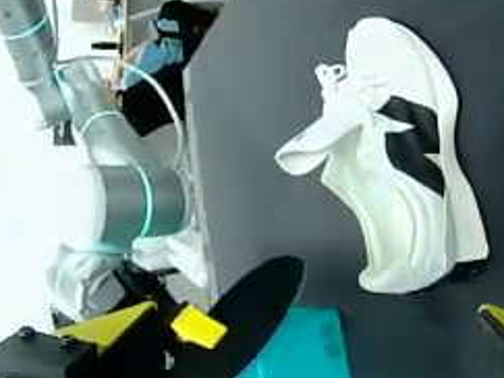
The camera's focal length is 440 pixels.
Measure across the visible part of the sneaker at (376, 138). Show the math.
Real size ~ 24.2 cm
Edges: (327, 66), (462, 263)
Size in the image = sqrt((462 - 327)**2 + (263 - 66)**2) = 239 px
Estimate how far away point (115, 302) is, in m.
0.365
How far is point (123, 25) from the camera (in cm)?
286.3
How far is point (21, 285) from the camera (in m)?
2.481
